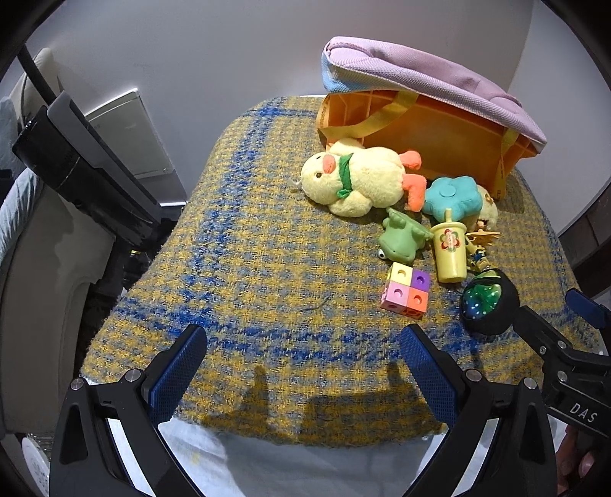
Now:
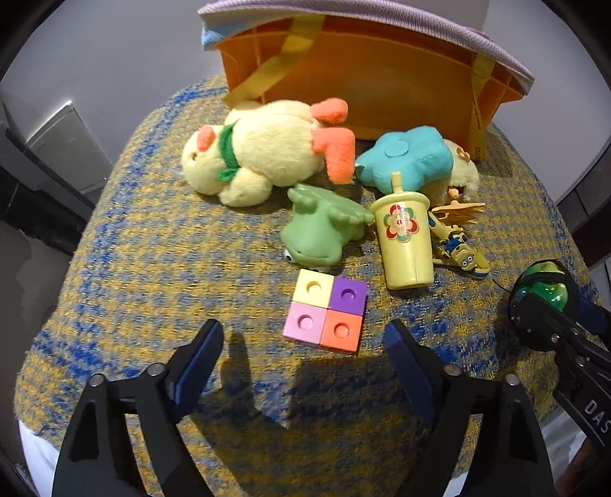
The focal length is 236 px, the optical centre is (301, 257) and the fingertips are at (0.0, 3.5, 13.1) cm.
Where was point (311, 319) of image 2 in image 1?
[401, 292]
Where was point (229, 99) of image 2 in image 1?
[330, 131]
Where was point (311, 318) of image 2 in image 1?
[401, 291]
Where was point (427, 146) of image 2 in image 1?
[467, 193]
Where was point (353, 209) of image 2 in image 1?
[423, 229]
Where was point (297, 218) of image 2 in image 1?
[391, 230]
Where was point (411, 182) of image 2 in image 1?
[456, 215]
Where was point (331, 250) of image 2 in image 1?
[411, 253]
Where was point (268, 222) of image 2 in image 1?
[364, 230]
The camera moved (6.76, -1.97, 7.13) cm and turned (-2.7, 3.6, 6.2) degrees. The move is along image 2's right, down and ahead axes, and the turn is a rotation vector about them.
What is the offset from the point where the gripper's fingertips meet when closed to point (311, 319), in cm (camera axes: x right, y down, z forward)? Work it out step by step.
Same point in image 1: (401, 292)
Lens distortion: too large to triangulate
Estimated depth ≈ 11.5 cm
Right of the camera = (x - centre x) × depth / focal length = (311 - 301) × 11.5 / 236 = 0.5 cm
Down from the camera = (y - centre y) × depth / focal length = (319 - 257) × 11.5 / 236 = 3.0 cm
From the fingertips = (right, down, depth) - fingertips = (0.5, 3.0, 11.5) - (0.0, 3.5, 13.1) = (0.5, -0.5, -1.6) cm
Would closing now pinch that exact spot? yes
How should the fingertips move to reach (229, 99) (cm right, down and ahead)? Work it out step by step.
Same point in image 1: (330, 131)
Lens distortion: too large to triangulate
Estimated depth ≈ 16.6 cm
Right of the camera ≈ -6.4 cm
Down from the camera ≈ -13.9 cm
From the fingertips = (right, down, depth) - fingertips = (-6.4, -13.9, 16.6) - (0.0, 3.5, 13.1) = (-6.4, -17.4, 3.5) cm
Would closing now pinch that exact spot? no
